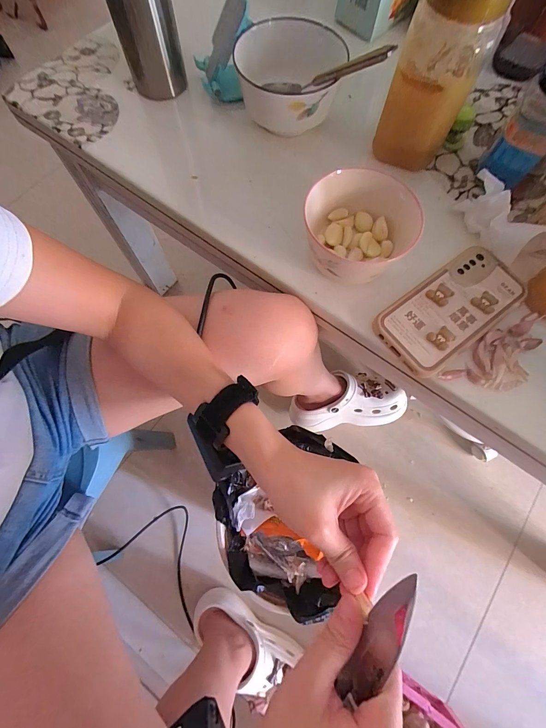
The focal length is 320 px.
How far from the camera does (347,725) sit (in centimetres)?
17.7

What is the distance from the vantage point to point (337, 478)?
226 millimetres

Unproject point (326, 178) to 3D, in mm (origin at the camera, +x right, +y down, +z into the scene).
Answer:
(54, -187, 322)

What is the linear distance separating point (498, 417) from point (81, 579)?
18.46 inches

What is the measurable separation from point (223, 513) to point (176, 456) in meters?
0.340

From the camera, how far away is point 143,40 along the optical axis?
1.263 ft

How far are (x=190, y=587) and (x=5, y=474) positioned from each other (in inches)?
20.50

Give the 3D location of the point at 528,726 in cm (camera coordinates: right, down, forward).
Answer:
(48.7, 69.0, 61.0)

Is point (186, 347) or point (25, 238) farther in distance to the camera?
point (186, 347)

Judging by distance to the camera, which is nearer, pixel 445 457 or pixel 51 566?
pixel 51 566

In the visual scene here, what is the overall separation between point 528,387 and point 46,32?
6.517 feet

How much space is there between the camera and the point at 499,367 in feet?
1.007

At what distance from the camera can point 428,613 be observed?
2.146 feet

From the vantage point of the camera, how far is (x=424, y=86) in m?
0.317

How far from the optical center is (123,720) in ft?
0.869

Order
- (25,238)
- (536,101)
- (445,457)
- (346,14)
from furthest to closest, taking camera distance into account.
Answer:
(445,457), (346,14), (536,101), (25,238)

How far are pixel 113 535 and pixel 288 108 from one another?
2.722 ft

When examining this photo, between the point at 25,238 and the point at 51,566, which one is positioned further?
the point at 51,566

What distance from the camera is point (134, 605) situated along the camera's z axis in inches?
26.28

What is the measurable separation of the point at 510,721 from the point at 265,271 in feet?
3.096

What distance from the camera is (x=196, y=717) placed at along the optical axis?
0.234 m

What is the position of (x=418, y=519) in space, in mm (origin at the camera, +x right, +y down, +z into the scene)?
(321, 344, 707)

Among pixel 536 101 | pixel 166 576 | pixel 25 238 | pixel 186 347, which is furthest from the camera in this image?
pixel 166 576
